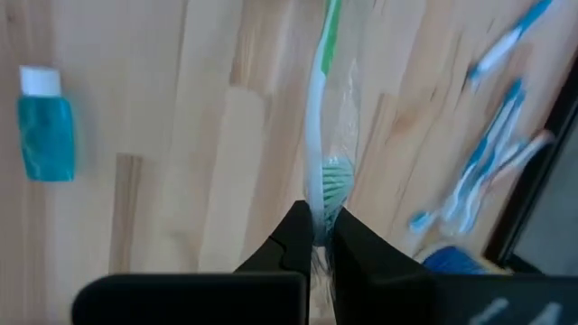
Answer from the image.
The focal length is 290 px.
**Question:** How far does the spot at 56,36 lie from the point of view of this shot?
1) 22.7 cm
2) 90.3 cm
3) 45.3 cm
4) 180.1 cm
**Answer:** 1) 22.7 cm

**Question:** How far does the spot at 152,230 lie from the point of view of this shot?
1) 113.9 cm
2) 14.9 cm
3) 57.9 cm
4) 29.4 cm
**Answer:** 4) 29.4 cm

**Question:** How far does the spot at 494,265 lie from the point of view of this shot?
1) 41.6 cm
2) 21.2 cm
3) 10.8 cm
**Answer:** 1) 41.6 cm

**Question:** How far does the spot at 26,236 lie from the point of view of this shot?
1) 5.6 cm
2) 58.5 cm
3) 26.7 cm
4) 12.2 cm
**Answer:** 3) 26.7 cm

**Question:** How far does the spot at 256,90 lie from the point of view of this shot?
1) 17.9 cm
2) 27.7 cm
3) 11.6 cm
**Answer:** 2) 27.7 cm

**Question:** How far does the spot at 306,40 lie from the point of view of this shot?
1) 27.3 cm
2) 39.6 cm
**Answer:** 1) 27.3 cm

